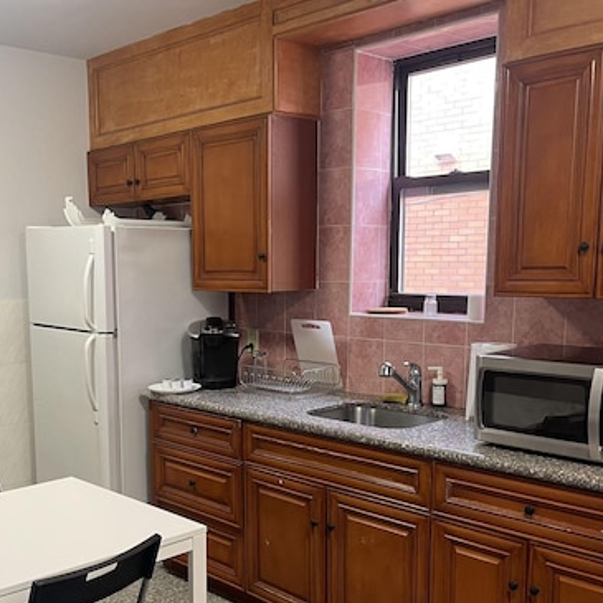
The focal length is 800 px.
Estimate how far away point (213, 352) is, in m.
3.96
